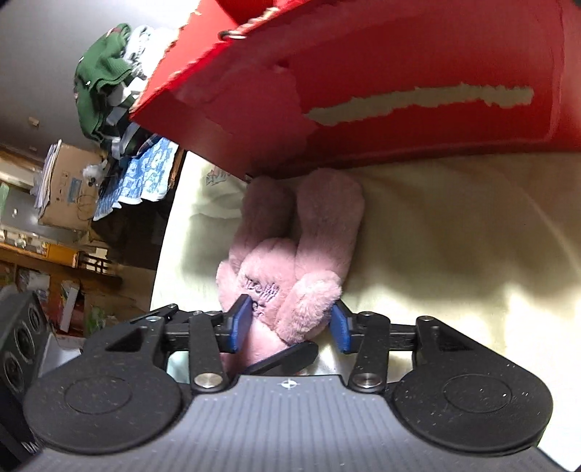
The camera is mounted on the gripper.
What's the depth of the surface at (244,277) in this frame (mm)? 167
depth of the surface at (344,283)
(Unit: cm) 17.1
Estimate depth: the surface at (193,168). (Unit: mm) 332
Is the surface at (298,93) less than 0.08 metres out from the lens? No.
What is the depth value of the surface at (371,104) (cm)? 11.9
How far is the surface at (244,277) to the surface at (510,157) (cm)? 18.8
